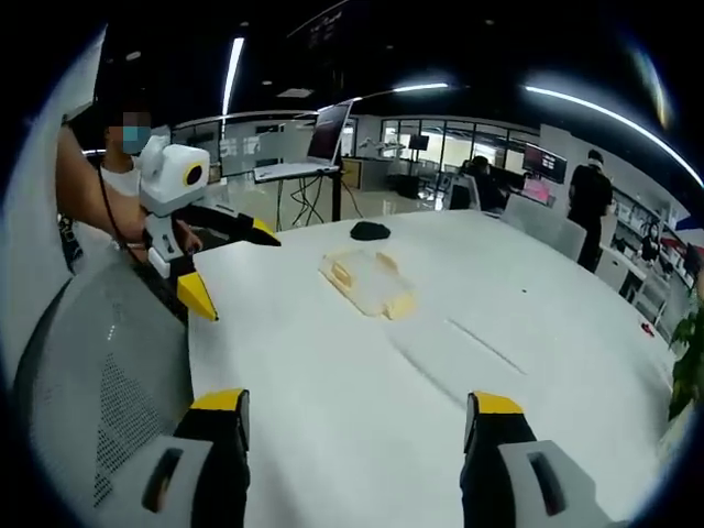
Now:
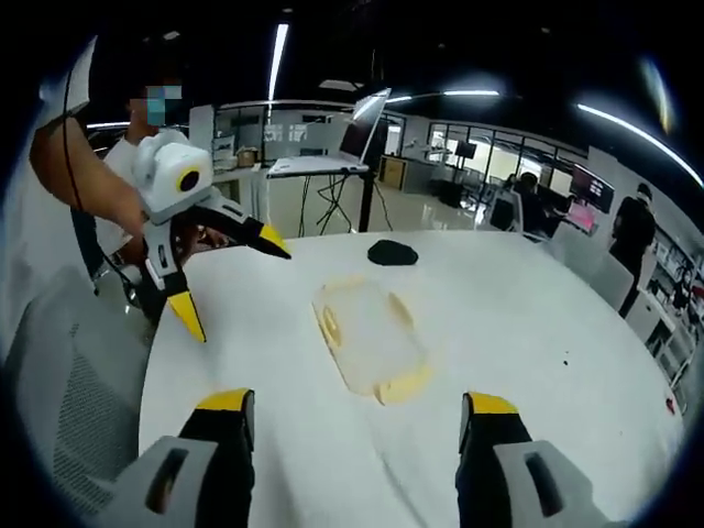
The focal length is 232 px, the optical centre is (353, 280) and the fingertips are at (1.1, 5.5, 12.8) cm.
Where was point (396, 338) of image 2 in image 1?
[387, 282]
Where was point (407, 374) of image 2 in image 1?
[402, 300]
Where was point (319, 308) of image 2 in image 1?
[326, 269]
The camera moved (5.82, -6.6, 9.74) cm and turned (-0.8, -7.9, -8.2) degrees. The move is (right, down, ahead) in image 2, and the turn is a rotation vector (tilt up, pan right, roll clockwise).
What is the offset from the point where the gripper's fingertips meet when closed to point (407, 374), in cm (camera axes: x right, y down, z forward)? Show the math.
Match in image 1: (402, 300)
Lens distortion: too large to triangulate
Depth by eye ≈ 24.3 cm
Right of the camera ≈ 6.0 cm
Down from the camera ≈ 10.6 cm
From the fingertips = (right, down, depth) - fingertips = (6.0, 10.6, 24.3) - (1.1, 5.5, 12.8) = (4.9, 5.1, 11.5) cm
Is that point where the fingertips would close? no
